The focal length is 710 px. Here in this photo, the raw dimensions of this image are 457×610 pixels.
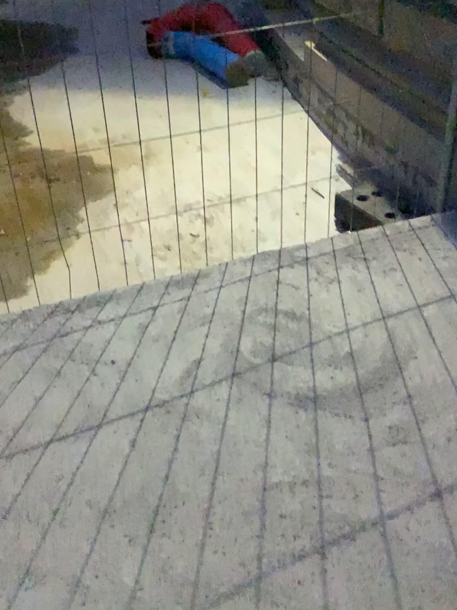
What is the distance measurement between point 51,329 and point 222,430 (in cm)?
76

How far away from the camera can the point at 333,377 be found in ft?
6.75

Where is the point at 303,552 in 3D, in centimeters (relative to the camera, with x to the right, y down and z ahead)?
(17, 54, 158)

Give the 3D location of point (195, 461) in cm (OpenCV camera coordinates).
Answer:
(-8, 40, 181)

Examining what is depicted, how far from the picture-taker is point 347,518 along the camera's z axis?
5.40 ft

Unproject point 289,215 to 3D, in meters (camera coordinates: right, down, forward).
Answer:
(0.30, -0.44, 3.52)

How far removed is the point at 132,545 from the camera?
1617 mm

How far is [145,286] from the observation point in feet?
8.40

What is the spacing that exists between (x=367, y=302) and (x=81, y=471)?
1.08 metres

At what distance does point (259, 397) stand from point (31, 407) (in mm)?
646

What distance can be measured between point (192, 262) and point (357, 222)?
83 centimetres

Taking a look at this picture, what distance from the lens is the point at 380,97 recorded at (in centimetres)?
362

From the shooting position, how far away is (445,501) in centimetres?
167

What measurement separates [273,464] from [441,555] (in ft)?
1.47

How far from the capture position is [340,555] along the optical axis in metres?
1.57

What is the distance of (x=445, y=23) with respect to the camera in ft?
9.63

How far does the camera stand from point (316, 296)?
239cm

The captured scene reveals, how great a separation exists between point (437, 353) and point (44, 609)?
50.3 inches
